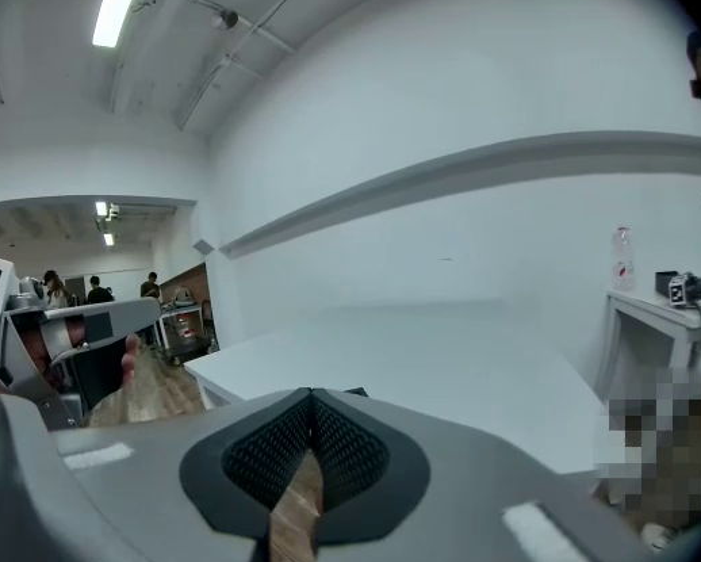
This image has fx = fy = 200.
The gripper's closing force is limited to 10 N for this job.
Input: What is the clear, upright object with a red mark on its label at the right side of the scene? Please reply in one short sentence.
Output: It is a plastic bottle.
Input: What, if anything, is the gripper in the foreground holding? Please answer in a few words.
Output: Nothing at all.
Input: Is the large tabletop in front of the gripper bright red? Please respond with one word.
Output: No
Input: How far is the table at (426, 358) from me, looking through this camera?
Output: ~1.5 feet
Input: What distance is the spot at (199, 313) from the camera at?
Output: ~9.0 feet
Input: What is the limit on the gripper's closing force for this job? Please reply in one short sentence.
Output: The closing force is limited to 10 N.
